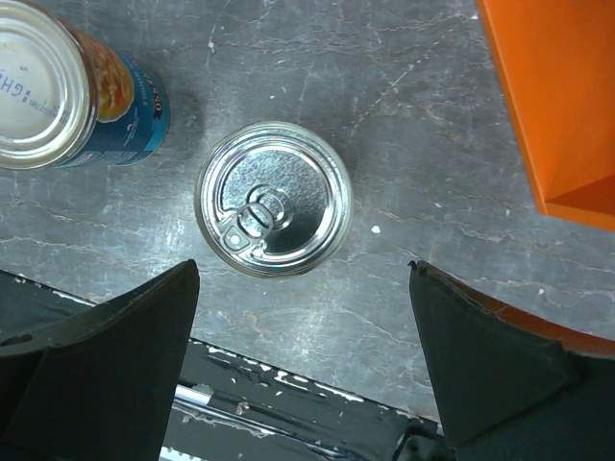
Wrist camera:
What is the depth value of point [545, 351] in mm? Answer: 68 millimetres
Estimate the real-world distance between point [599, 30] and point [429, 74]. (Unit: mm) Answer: 123 millimetres
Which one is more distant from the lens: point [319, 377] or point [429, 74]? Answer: point [319, 377]
